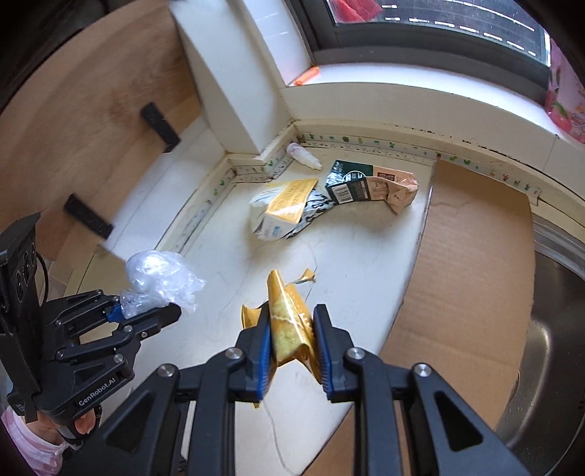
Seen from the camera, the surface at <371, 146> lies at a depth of 32.1 centimetres.
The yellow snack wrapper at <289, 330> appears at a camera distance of 8.8 centimetres.
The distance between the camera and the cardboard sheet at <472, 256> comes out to 18.9 centimetres.
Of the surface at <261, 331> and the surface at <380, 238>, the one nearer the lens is the surface at <261, 331>.
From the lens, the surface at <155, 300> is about 12.9 centimetres away.
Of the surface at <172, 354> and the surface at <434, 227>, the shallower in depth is the surface at <434, 227>.
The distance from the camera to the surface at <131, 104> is 16.6 centimetres.
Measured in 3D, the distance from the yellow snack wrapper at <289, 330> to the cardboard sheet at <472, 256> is 22.5 centimetres.
